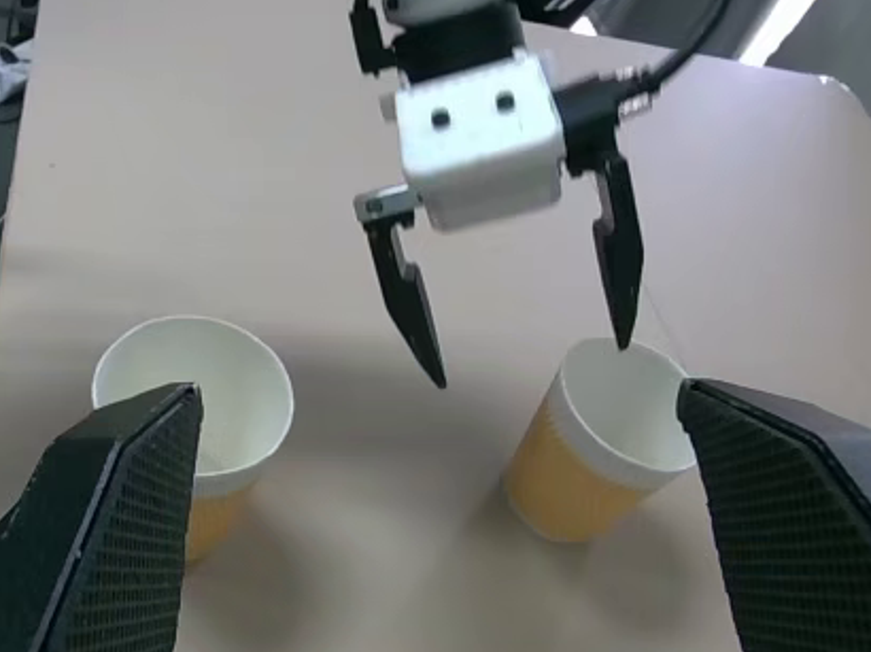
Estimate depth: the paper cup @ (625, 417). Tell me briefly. Along the camera's viewing axis, the paper cup @ (625, 417) is 39.3 centimetres out.
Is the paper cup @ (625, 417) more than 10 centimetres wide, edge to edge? no
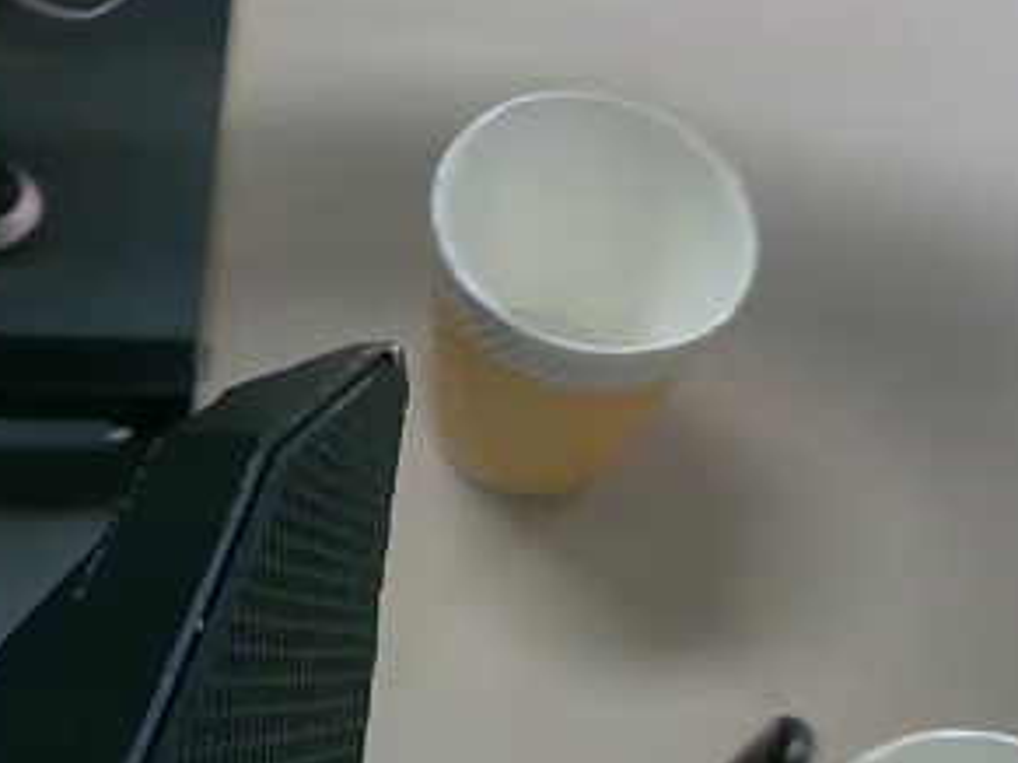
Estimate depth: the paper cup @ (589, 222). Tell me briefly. Along the camera's viewing axis, the paper cup @ (589, 222) is 34.6 centimetres out.
